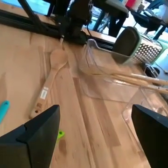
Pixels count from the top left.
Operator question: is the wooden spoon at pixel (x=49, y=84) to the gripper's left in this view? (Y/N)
Y
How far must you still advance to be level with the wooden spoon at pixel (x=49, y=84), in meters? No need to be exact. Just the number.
0.30
